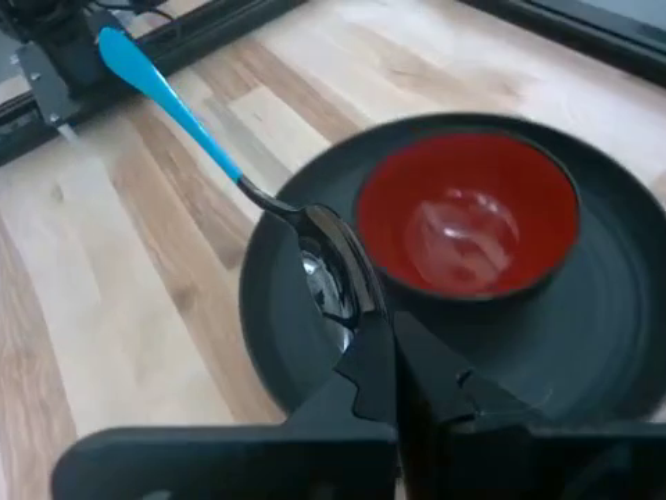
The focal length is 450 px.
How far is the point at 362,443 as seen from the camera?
34 millimetres

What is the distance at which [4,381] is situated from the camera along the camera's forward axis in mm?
312

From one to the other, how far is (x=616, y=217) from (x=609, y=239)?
15 mm

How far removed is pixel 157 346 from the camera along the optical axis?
0.994ft

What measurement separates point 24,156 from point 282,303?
1.213 feet

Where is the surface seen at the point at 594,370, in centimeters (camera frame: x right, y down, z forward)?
(13.8, 6.3, 23.3)

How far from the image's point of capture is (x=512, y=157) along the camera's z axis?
0.826 feet

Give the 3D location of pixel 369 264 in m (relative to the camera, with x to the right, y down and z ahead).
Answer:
(0.010, 0.004, 0.119)

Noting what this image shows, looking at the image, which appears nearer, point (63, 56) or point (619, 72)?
point (619, 72)

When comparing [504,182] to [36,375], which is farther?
[36,375]

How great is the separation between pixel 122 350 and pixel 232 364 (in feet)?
0.27

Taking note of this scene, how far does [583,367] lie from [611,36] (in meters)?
0.30

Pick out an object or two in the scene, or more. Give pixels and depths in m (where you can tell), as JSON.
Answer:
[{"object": "plate", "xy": [620, 334], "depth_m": 0.241}, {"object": "spoon", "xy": [225, 159]}]

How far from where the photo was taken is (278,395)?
9.12 inches

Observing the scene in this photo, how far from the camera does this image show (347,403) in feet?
0.21

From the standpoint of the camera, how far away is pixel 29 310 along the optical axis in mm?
345

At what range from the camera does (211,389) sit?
0.909 ft

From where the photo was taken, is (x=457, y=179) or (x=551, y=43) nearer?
(x=457, y=179)
